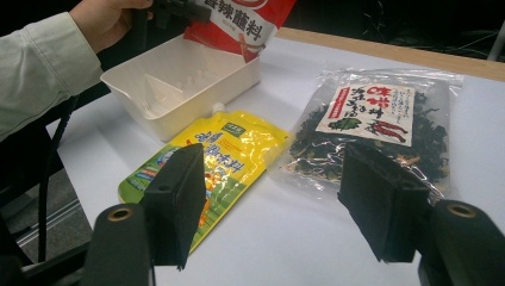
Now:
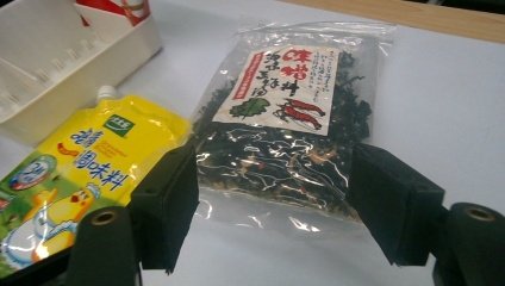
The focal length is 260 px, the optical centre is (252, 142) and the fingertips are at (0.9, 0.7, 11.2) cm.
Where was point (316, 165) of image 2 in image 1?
[403, 166]
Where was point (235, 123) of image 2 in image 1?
[334, 133]
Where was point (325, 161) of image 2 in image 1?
[411, 164]
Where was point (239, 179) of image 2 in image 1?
[339, 172]
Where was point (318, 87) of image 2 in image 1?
[399, 114]
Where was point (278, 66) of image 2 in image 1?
[363, 97]
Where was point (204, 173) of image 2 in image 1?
[312, 167]
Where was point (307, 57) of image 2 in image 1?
[388, 93]
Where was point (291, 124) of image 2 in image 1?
[380, 137]
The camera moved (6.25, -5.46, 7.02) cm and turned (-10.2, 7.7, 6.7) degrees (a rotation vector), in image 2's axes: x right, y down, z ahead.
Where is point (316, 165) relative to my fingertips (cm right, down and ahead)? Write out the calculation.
In image 1: (403, 166)
Lens distortion: small
Corrected for the turn = (403, 166) rotated by (10.2, -7.7, -6.7) degrees = (359, 105)
Shift in y = 105 - 165 = -60 px
Pixels from centre = 105 - 142 = -37 px
Depth = (focal length · move down - pixels from centre · move ahead) / shift = (260 · (-5.46) - (-37) · 7.02) / (-60) = (-1419.6 - (-259.74)) / (-60) = -1159.86 / (-60) = 19.3 cm
Right of the camera = (x - centre x) · depth / focal length = (316 - 252) · 19.3 / 260 = 4.8 cm
Down from the camera = (y - centre y) · depth / focal length = (165 - 142) · 19.3 / 260 = 1.7 cm
From the fingertips = (right, down, depth) - fingertips = (4.8, 1.7, 19.3) - (0.9, 0.7, 11.2) = (3.9, 1.0, 8.1) cm
Between the fingers? no
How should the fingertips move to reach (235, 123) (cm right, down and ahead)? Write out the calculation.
In image 1: (334, 133)
Lens distortion: small
Corrected for the turn = (334, 133) rotated by (10.2, -7.7, -6.7) degrees = (294, 79)
Shift in x = 294 - 235 = 59 px
Pixels from centre = 294 - 252 = 42 px
Depth = (focal length · move right - pixels from centre · move ahead) / shift = (260 · 6.25 - 42 · 7.02) / 59 = (1625 - 294.84) / 59 = 1330.16 / 59 = 22.5 cm
Right of the camera = (x - centre x) · depth / focal length = (235 - 252) · 22.5 / 260 = -1.5 cm
Down from the camera = (y - centre y) · depth / focal length = (123 - 142) · 22.5 / 260 = -1.6 cm
From the fingertips = (right, down, depth) - fingertips = (-1.5, -1.6, 22.5) - (0.9, 0.7, 11.2) = (-2.4, -2.3, 11.3) cm
Between the fingers? no
